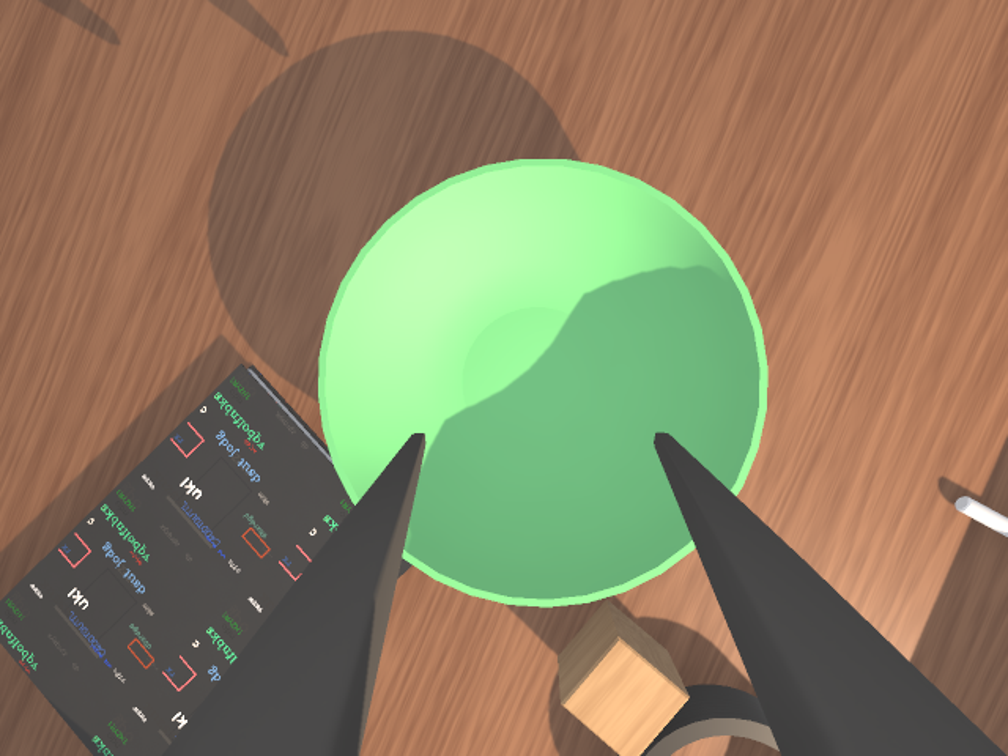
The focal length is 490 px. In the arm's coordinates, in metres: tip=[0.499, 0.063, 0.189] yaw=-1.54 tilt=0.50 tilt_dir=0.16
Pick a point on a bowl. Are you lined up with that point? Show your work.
Bowl: at (542, 377)
Spot straight below the gripper: (539, 415)
Gap right in the image ≈ 0.002 m
Gap up in the image ≈ 0.019 m
Image right, in the arm's axes = (cos(yaw), sin(yaw)) = (cos(-1.54), sin(-1.54)) = (0.031, -1.000)
Image up, in the arm's axes = (-sin(yaw), cos(yaw)) = (1.000, 0.031)
Move = gap right · image right + gap up · image up = 0.002 · (0.031, -1.000) + 0.019 · (1.000, 0.031) = (0.019, -0.001) m
Goal = tip + move = (0.499, 0.063) + (0.019, -0.001) = (0.518, 0.062) m
Distance to move = √(0.019² + (-0.001)²) = 0.019 m
Lined up (within 0.02 m)? 0.019 < 0.02, so yes
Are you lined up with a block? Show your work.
Block: at (619, 681)
Spot straight below the gripper: (539, 415)
Gap right in the image ≈ 0.033 m
Gap up in the image ≈ -0.107 m
Image right, in the arm's axes = (cos(yaw), sin(yaw)) = (cos(-1.54), sin(-1.54)) = (0.031, -1.000)
Image up, in the arm's axes = (-sin(yaw), cos(yaw)) = (1.000, 0.031)
Move = gap right · image right + gap up · image up = 0.033 · (0.031, -1.000) + (-0.107) · (1.000, 0.031) = (-0.106, -0.036) m
Goal = tip + move = (0.499, 0.063) + (-0.106, -0.036) = (0.393, 0.027) m
Distance to move = √((-0.106)² + (-0.036)²) = 0.112 m
Lined up (within 0.02 m)? 0.112 ≥ 0.02, so no
